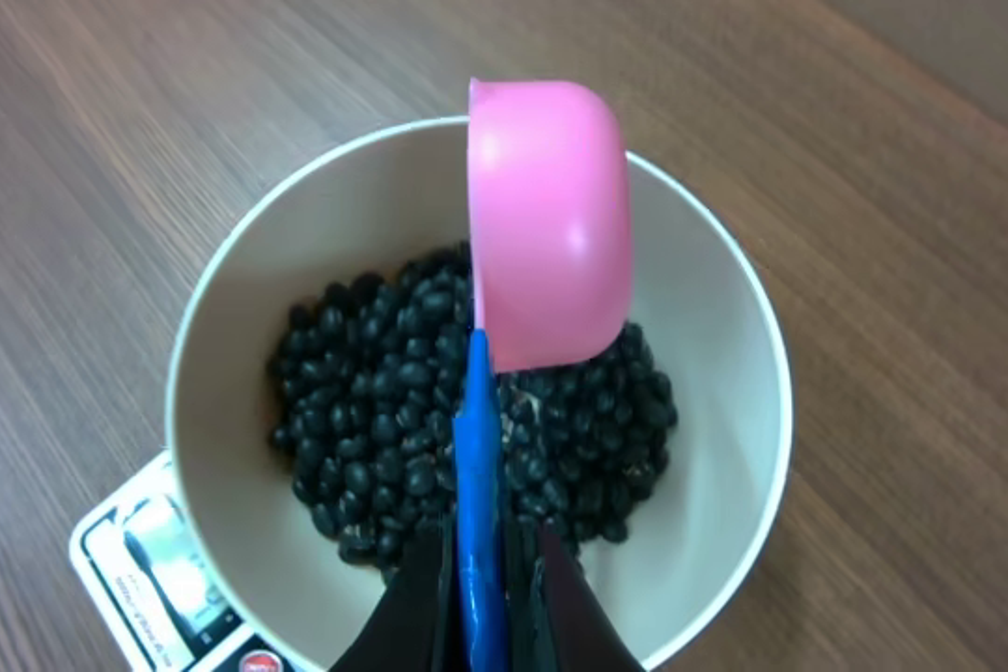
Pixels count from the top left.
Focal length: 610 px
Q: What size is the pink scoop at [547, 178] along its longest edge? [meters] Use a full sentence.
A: The span of the pink scoop at [547, 178] along its longest direction is 0.066 meters.
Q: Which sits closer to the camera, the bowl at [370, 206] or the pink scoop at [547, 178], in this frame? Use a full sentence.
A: Checking the bowl at [370, 206] against the pink scoop at [547, 178], the one with less depth is the pink scoop.
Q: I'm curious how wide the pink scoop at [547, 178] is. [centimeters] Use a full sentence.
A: From the image, the width of the pink scoop at [547, 178] is estimated at 3.4 centimeters.
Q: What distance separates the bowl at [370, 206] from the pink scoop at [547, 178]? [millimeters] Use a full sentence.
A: Measured in 3D, the distance from the bowl at [370, 206] to the pink scoop at [547, 178] is 100 millimeters.
